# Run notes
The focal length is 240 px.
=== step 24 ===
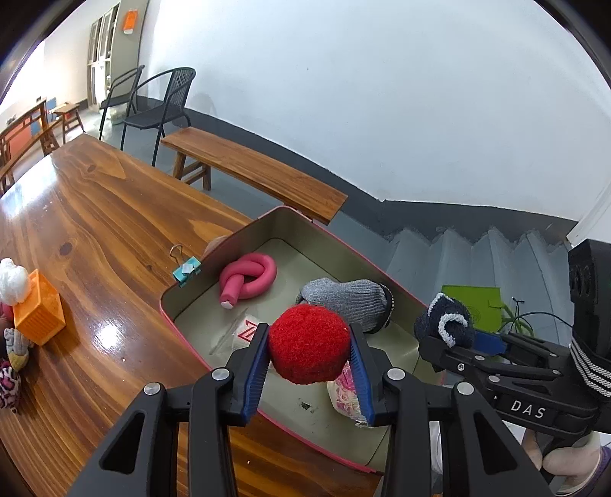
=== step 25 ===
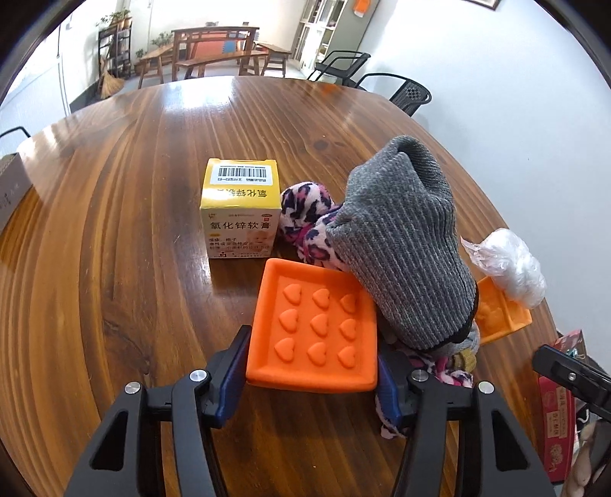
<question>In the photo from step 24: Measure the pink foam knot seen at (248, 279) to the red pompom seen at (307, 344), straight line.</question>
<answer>Roughly 16.2cm.</answer>
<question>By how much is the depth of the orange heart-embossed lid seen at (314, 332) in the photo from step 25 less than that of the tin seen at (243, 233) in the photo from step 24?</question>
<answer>13.1cm.</answer>
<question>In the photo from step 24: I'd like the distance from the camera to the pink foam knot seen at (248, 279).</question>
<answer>Roughly 24.5cm.</answer>
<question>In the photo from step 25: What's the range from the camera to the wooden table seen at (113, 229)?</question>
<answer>Roughly 14.5cm.</answer>
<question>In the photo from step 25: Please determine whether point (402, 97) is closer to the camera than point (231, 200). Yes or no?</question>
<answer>No.</answer>
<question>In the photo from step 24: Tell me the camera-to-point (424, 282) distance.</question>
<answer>Roughly 112.2cm.</answer>
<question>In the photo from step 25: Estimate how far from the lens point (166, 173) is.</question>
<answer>Roughly 18.7cm.</answer>
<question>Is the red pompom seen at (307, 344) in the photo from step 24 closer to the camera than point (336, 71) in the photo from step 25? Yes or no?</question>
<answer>Yes.</answer>
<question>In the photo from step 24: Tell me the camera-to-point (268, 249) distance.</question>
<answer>Roughly 28.5cm.</answer>
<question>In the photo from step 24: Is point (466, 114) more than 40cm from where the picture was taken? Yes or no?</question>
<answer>Yes.</answer>
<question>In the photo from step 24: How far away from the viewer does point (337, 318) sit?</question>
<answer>Roughly 10.9cm.</answer>
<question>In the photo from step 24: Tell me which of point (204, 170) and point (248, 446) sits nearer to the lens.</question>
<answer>Point (248, 446).</answer>
